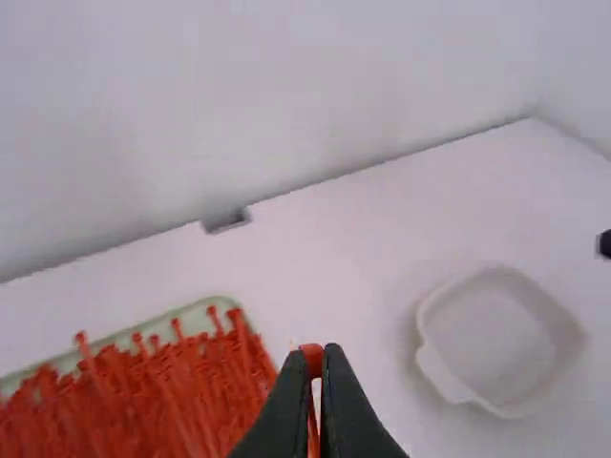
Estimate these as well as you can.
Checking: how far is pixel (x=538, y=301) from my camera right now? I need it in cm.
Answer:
45.0 cm
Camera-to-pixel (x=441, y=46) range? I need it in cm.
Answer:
56.5 cm
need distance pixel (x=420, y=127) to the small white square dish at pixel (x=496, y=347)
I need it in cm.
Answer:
41.1 cm
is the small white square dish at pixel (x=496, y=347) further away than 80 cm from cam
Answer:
Nope
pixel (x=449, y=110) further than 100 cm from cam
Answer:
Nope
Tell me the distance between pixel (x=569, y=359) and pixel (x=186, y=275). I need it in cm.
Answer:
43.4 cm
